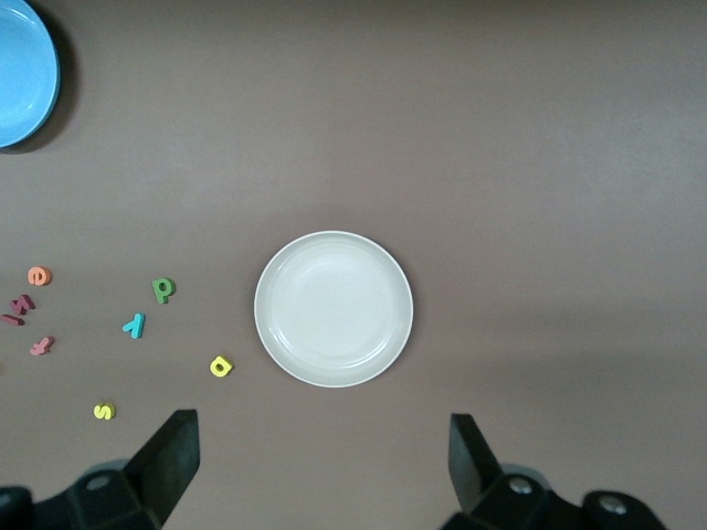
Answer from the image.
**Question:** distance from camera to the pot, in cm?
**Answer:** I can't spot any pot.

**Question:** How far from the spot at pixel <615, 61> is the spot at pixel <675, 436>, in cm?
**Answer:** 47.3 centimetres

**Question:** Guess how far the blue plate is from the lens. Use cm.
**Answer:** 55.2 centimetres

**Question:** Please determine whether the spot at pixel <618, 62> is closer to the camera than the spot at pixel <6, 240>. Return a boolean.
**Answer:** True

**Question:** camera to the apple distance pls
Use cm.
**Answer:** I can't answer that: there isn't an apple in the photo.

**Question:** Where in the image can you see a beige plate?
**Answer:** <334, 308>

